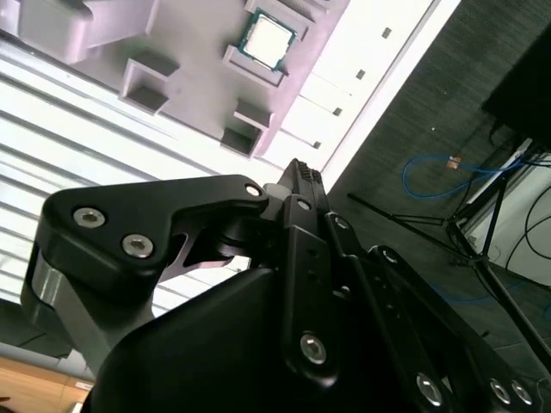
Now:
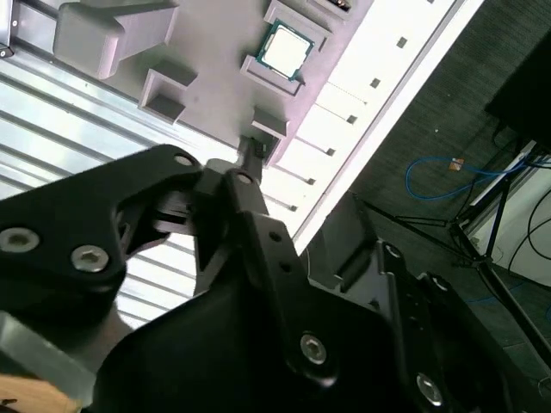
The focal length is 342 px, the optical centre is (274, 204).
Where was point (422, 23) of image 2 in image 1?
[406, 13]
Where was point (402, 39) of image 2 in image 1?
[387, 29]
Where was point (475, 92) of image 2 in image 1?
[472, 90]
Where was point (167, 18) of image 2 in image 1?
[147, 8]
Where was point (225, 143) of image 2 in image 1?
[209, 135]
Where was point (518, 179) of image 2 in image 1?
[515, 177]
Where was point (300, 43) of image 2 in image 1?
[282, 33]
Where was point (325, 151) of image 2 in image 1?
[312, 144]
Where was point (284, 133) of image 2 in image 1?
[267, 125]
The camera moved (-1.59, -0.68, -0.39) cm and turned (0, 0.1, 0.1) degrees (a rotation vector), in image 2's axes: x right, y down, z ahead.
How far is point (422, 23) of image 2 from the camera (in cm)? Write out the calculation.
Match in image 1: (406, 13)
Lens distortion: small
Corrected for the turn = (406, 13) rotated by (0, -0.1, -0.1) degrees = (405, 13)
Disparity in x = 405 - 422 = -17 px
Pixels from centre = 405 - 274 = 131 px
Depth = (focal length · move right - pixels from centre · move ahead) / disparity = (342 · (-1.59) - 131 · (-0.39)) / (-17) = (-543.78 - (-51.09)) / (-17) = -492.69 / (-17) = 29.0 cm
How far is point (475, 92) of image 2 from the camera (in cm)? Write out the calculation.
Match in image 1: (472, 90)
Lens distortion: small
Corrected for the turn = (472, 90) rotated by (0, -0.1, -0.1) degrees = (471, 90)
Disparity in x = 471 - 475 = -4 px, too small to triangulate
Depth ≈ 114.0 cm
